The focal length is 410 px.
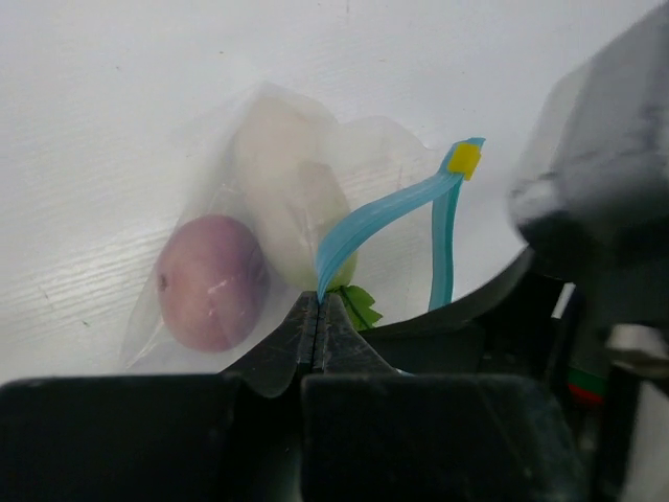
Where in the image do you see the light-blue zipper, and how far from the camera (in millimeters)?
(387,209), 166 millimeters

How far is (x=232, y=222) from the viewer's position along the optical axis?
0.878 ft

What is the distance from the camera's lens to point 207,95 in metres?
0.273

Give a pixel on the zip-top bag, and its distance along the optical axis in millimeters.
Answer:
(261, 157), 276 millimeters

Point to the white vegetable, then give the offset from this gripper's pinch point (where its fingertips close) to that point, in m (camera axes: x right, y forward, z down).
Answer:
(287, 188), offset (-0.027, 0.125, -0.062)

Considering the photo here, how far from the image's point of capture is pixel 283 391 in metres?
0.057

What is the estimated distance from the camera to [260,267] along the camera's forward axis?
0.860 ft

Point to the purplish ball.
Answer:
(209, 280)

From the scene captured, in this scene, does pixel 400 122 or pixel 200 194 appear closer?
pixel 200 194

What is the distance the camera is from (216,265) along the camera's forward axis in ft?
0.803

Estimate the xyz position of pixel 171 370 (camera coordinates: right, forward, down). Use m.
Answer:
(-0.111, 0.273, 0.076)

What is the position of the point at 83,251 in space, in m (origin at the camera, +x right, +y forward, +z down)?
(-0.163, 0.259, -0.003)

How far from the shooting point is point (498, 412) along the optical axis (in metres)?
0.032

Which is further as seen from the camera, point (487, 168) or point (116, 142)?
point (487, 168)

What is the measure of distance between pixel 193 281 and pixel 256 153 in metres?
0.098

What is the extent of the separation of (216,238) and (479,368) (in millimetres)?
174

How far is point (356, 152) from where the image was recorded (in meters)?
0.296

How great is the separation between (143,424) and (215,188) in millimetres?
260

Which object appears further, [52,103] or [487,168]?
[487,168]

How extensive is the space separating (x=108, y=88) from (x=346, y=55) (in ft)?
0.530

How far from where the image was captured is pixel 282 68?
0.283m
